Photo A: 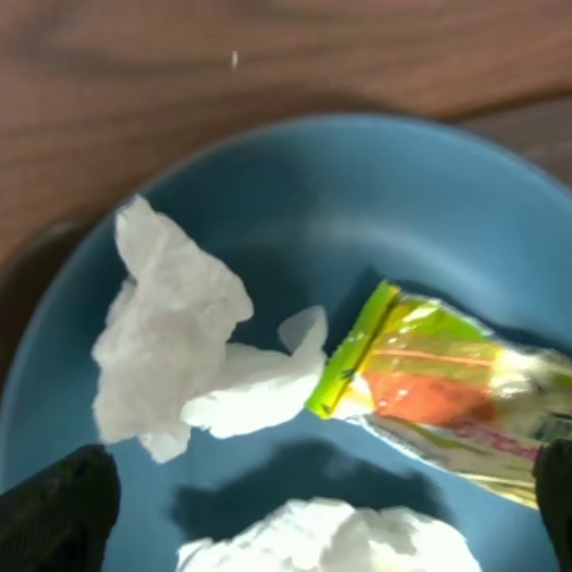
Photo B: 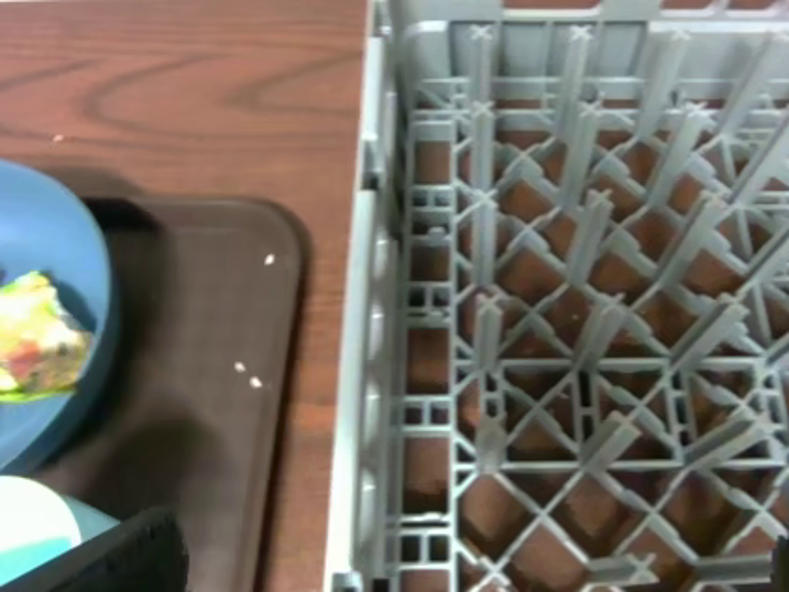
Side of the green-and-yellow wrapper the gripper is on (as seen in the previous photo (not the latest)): left
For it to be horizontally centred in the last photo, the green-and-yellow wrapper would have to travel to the right.
